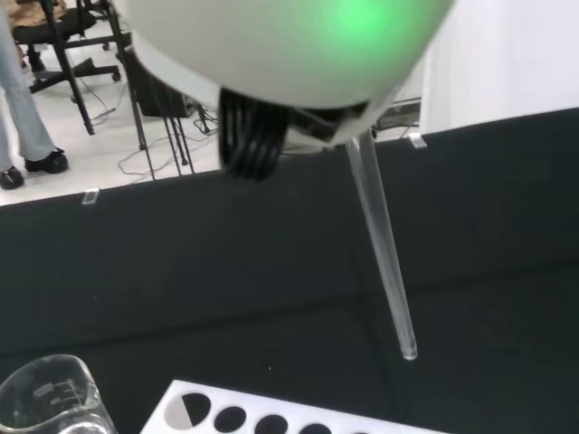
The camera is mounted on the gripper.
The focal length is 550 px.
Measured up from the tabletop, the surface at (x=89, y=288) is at 0 mm.
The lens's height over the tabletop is 384 mm.
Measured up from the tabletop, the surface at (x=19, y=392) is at 82 mm.
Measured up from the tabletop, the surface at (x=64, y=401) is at 52 mm.
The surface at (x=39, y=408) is 58 mm above the tabletop.
